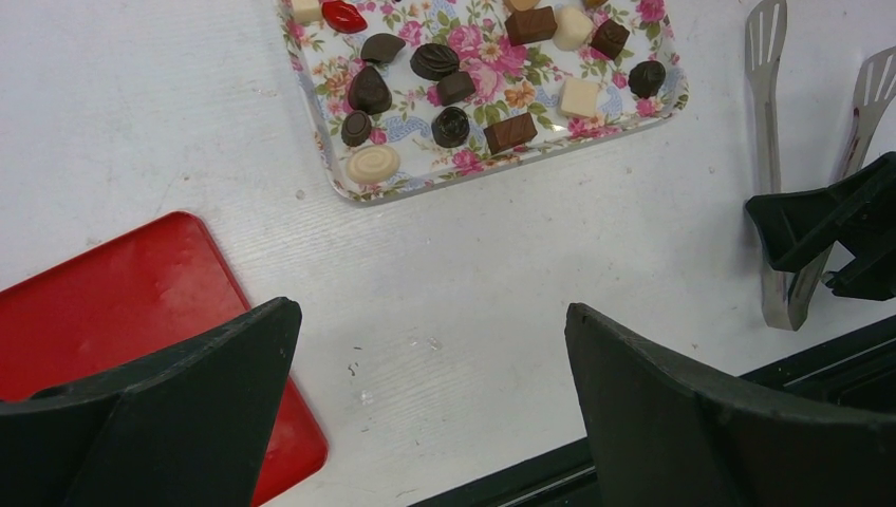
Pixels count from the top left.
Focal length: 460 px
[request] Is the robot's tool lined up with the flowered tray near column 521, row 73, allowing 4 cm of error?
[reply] no
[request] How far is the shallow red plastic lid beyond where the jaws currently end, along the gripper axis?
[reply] roughly 9.2 cm
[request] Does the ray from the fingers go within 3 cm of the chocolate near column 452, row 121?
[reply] no
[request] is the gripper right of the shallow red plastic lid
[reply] yes
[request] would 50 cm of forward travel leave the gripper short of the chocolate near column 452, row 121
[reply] no
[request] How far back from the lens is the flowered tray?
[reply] roughly 35.5 cm
